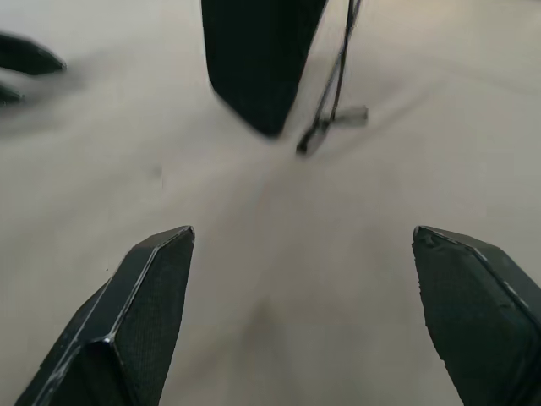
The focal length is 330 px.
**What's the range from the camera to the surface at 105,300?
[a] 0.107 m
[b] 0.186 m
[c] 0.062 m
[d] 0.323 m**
c

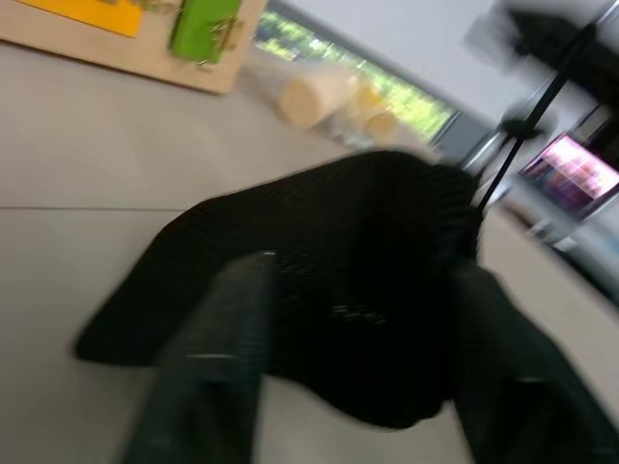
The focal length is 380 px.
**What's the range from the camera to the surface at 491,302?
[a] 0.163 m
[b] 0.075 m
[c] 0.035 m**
b

